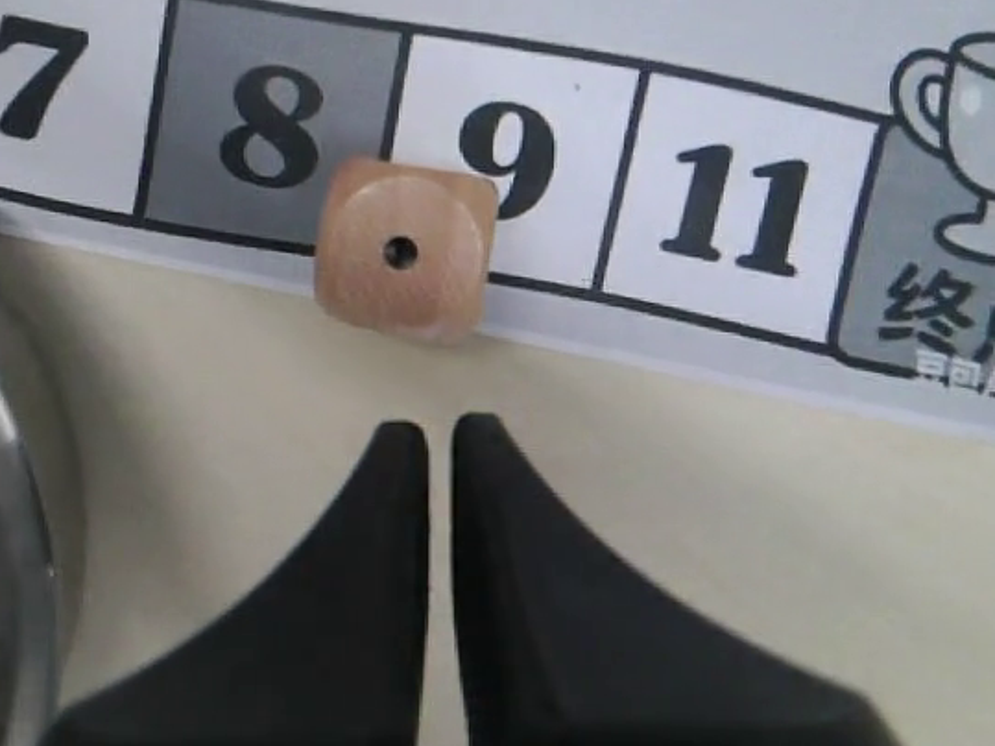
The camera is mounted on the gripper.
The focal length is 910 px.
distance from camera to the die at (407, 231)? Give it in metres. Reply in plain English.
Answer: From the viewpoint of this photo, the die at (407, 231) is 0.150 m away.
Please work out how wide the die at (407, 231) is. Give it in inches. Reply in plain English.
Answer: A gripper closing on the die at (407, 231) needs an opening of about 1.1 in.
